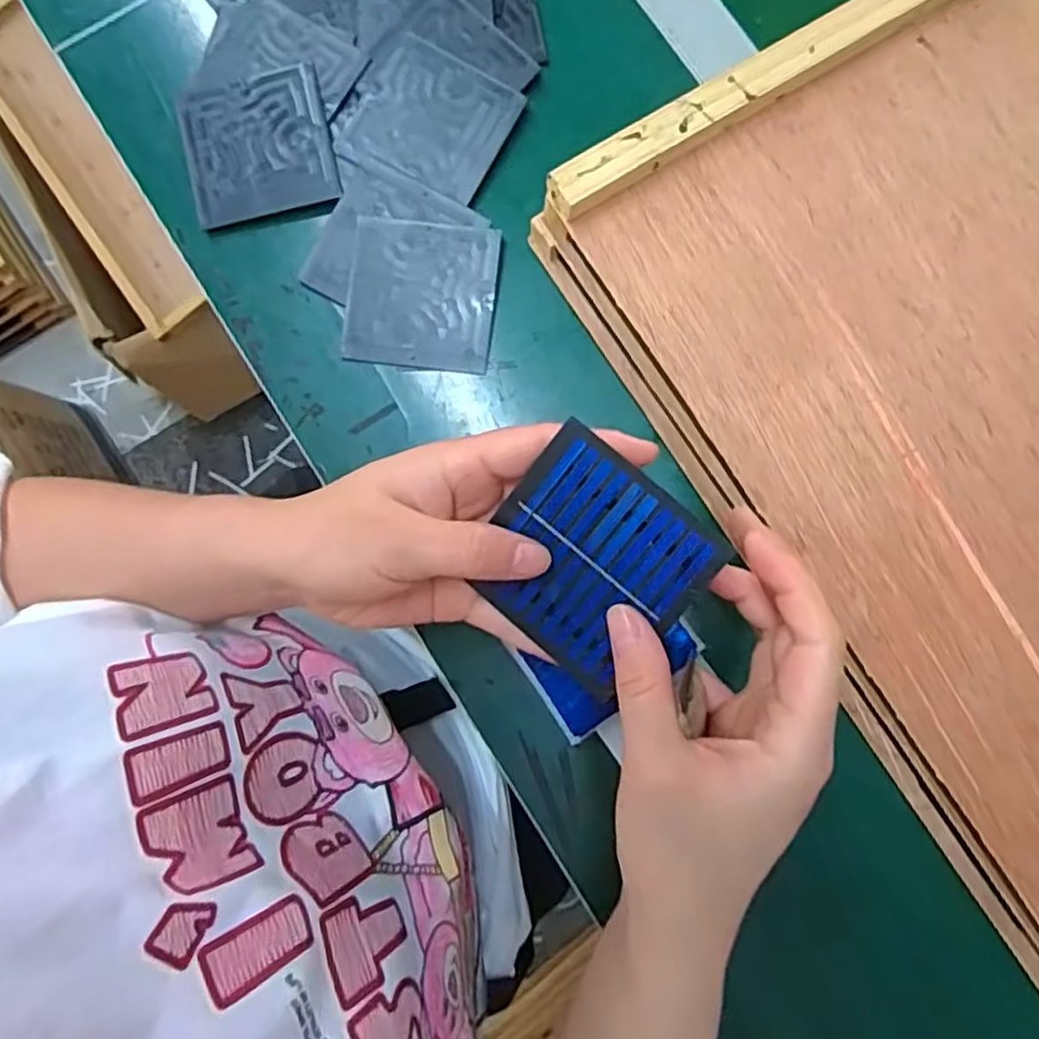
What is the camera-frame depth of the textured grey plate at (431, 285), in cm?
38.8
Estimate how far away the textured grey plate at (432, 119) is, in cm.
39.5
